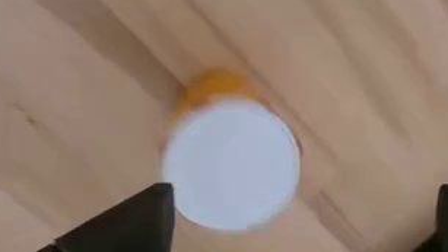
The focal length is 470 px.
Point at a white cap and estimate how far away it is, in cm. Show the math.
Location: (232, 149)
Endpoints: (206, 106), (259, 224)
Apparent span = sqrt((259 - 206)^2 + (224 - 106)^2) = 129 px
Actual span ≈ 4.5 cm
Distance = focal length * actual span / apparent span = 470 * 4.5 / 129 = 16.4 cm
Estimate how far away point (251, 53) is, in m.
0.220
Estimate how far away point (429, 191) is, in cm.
26.1
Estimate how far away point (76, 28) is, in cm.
20.3
